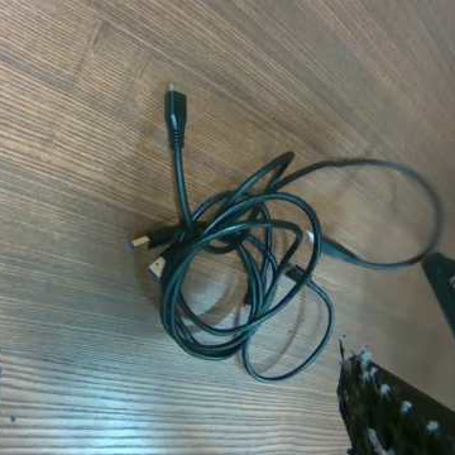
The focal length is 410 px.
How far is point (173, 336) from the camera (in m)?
0.32
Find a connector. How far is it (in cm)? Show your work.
Position in the image: (176, 99)
Opposite edges: (175, 87), (175, 149)
Apparent size = 149 − 87 = 62 px
True size ≈ 4.2 cm
Depth = focal length × true size / apparent size = 410 × 4.2 / 62 = 27.8 cm
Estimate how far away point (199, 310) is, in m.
0.35
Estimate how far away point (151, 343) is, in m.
0.33
